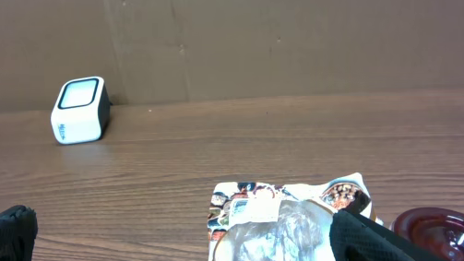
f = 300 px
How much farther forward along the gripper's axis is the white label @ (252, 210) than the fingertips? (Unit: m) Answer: About 0.143 m
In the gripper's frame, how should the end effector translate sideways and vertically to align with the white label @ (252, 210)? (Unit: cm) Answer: 5.7 cm right and 12.6 cm down
